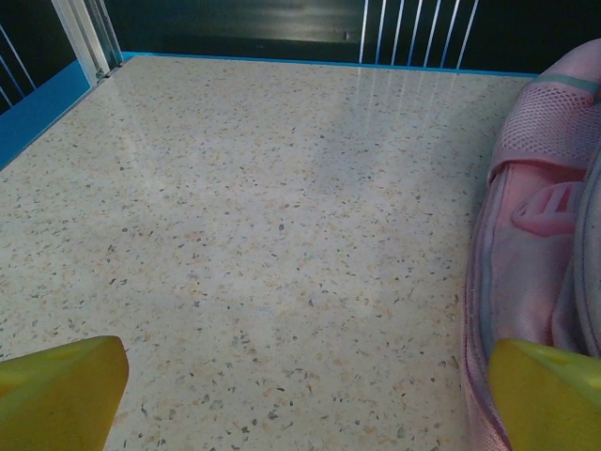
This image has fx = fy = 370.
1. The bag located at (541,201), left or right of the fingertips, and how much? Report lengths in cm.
Probably 12.2 centimeters right.
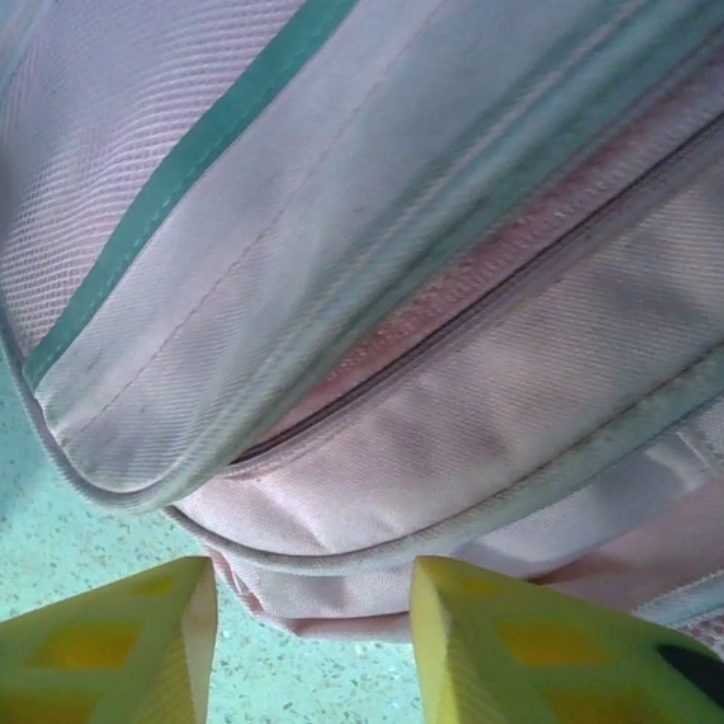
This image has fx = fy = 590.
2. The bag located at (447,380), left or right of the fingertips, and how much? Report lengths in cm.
Probably 2.7 centimeters right.
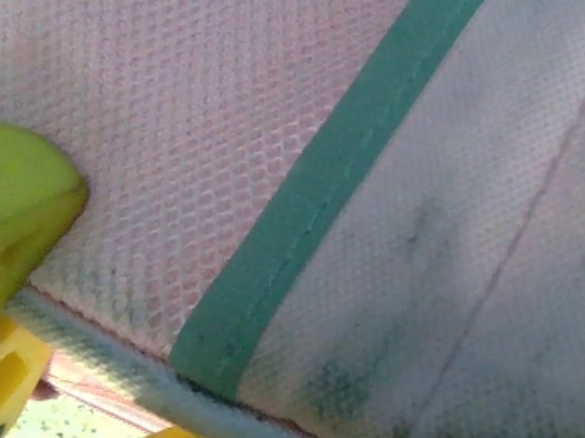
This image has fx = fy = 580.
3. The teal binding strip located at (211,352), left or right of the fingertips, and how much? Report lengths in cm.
Probably 2.1 centimeters left.
